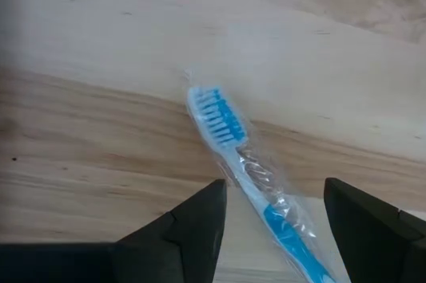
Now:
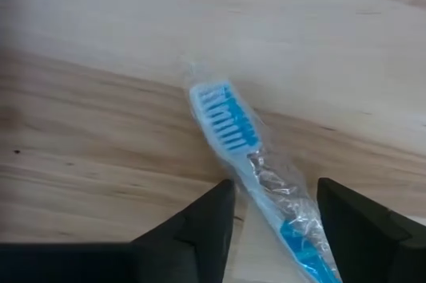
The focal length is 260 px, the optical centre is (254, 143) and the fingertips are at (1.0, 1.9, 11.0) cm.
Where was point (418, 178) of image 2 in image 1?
[372, 172]
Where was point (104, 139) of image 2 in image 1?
[96, 145]
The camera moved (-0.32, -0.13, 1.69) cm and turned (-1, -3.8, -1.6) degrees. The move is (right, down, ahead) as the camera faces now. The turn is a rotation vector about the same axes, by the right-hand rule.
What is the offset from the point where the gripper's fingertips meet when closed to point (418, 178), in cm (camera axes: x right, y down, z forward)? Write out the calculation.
Match in image 1: (372, 172)
Lens distortion: small
With the camera's turn undone = (372, 172) rotated by (1, 3.8, 1.6) degrees = (392, 172)
Parallax in x = 392 - 418 = -26 px
Pixels from centre = 392 - 254 = 138 px
Depth = (focal length × move right - pixels from centre × move ahead) / parallax = (260 × (-0.32) - 138 × 1.69) / (-26) = (-83.2 - 233.22) / (-26) = -316.42 / (-26) = 12.2 cm
Right of the camera = (x - centre x) × depth / focal length = (418 - 254) × 12.2 / 260 = 7.7 cm
Down from the camera = (y - centre y) × depth / focal length = (178 - 143) × 12.2 / 260 = 1.6 cm
Offset = (right, down, depth) - fingertips = (7.7, 1.6, 12.2) - (1.0, 1.9, 11.0) = (6.7, -0.3, 1.2) cm
Between the fingers? no
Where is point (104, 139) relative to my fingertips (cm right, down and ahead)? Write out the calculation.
Match in image 1: (96, 145)
Lens distortion: small
With the camera's turn undone = (96, 145) rotated by (1, 3.8, 1.6) degrees = (119, 136)
Parallax in x = 119 - 104 = 15 px
Pixels from centre = 119 - 254 = -135 px
Depth = (focal length × move right - pixels from centre × move ahead) / parallax = (260 × (-0.32) - (-135) × 1.69) / 15 = (-83.2 - (-228.15)) / 15 = 144.95 / 15 = 9.7 cm
Right of the camera = (x - centre x) × depth / focal length = (104 - 254) × 9.7 / 260 = -5.6 cm
Down from the camera = (y - centre y) × depth / focal length = (139 - 143) × 9.7 / 260 = -0.1 cm
Offset = (right, down, depth) - fingertips = (-5.6, -0.1, 9.7) - (1.0, 1.9, 11.0) = (-6.6, -2.0, -1.3) cm
Between the fingers? no
